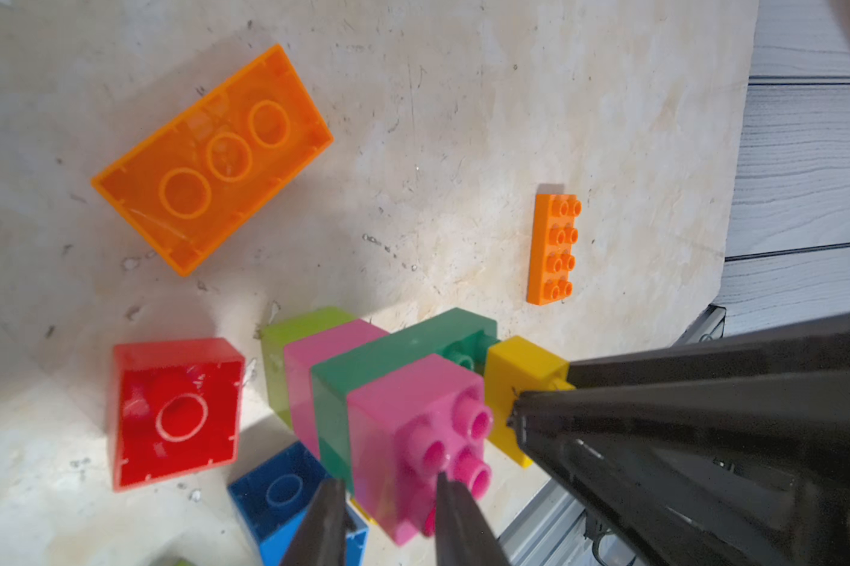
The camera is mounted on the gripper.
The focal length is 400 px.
With left and right reversed by mistake, which of the yellow brick @ (520, 366) or the orange brick @ (195, 180) would be picked as 'the one on the left'?
The yellow brick.
If the pink brick @ (420, 416) is going to bump into the orange brick @ (195, 180) by moving sideways, it has to move which way in the picture, right or left?
Left.
Turned upside down, would this picture show the yellow brick @ (520, 366) on the gripper's right?
No.
